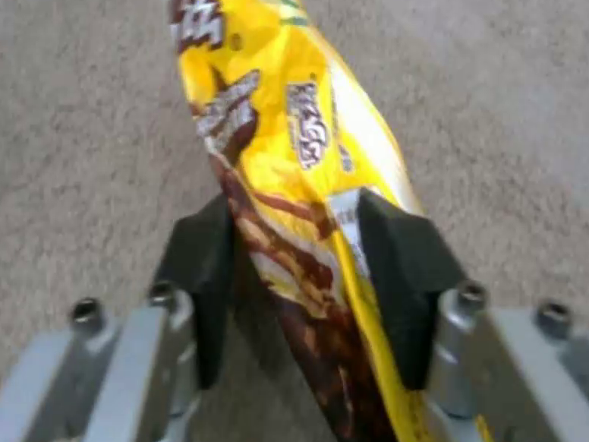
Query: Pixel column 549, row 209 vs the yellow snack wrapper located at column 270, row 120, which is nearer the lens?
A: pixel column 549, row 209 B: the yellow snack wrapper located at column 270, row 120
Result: B
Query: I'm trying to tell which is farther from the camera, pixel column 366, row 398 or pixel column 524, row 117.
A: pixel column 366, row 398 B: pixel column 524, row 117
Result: B
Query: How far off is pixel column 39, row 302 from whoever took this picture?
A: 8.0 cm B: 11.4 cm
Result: B
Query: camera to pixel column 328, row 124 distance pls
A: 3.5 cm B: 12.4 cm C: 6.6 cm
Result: B
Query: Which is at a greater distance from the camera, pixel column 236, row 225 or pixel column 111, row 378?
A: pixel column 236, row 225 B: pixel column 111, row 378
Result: A
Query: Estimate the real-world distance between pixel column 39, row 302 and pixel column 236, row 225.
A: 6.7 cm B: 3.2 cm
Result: A
